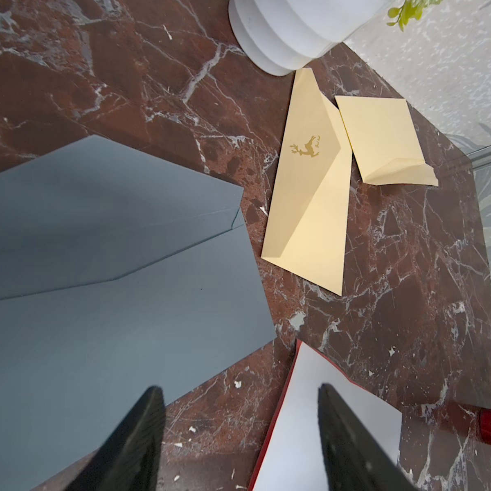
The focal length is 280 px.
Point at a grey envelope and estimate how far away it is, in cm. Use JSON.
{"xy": [65, 287], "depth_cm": 15.6}
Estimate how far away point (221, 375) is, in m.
0.20
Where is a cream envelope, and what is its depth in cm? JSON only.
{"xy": [299, 186], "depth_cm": 25.6}
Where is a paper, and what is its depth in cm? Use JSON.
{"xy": [291, 469], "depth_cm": 21.9}
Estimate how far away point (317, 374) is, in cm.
25.2
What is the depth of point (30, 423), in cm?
13.9
